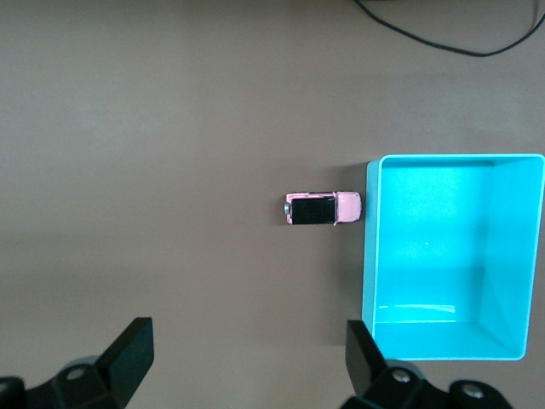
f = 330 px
Seen from the gripper's frame, the fingertips reach the jeep at (322, 209) by moving 92 mm to the right, 11 mm up and 374 mm forward.
Aligning the TCP with the bin at (371, 256) requires a shift to the right.
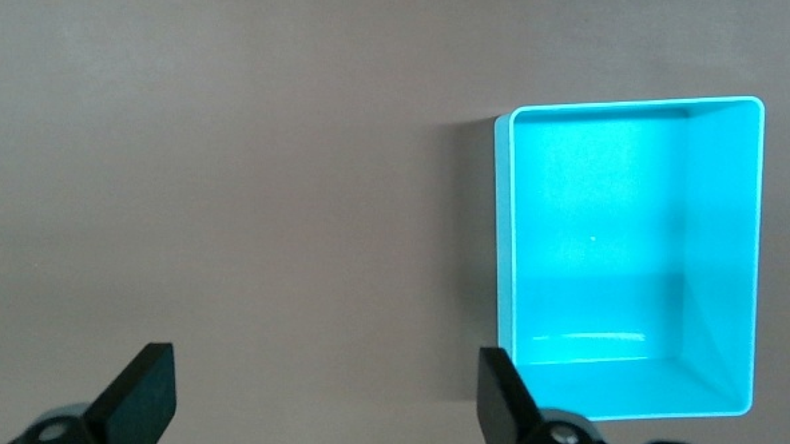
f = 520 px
Aligning the TCP with the bin at (503, 248) requires a shift to the right.
